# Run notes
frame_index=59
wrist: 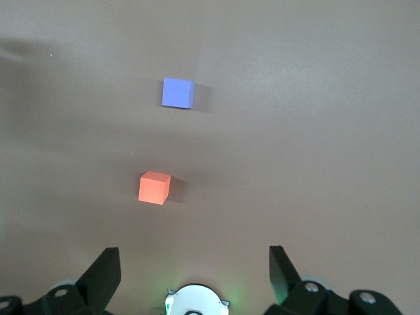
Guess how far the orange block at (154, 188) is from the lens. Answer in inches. Around 24.1 in
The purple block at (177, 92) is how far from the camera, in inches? Around 22.2 in
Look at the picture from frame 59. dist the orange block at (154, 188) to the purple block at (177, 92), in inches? Around 9.1 in
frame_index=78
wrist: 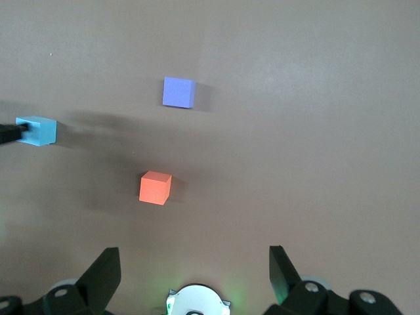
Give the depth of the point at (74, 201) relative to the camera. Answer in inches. Around 28.1 in
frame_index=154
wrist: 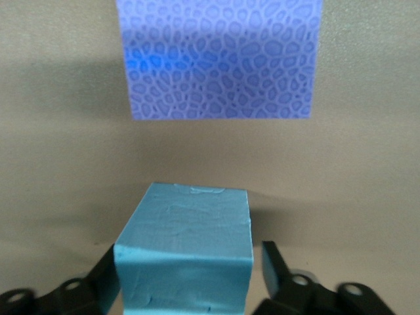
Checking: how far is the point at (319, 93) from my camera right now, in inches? Around 5.2 in
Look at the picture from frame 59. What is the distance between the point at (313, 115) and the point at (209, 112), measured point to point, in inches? Around 9.7 in
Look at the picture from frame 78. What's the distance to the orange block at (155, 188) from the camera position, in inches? Around 23.9 in
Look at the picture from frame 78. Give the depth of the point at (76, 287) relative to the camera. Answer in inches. Around 4.4 in
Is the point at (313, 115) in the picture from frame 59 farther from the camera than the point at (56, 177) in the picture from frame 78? No
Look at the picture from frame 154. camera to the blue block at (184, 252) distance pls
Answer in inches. Around 4.4 in
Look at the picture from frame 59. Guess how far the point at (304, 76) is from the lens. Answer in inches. Around 23.0 in
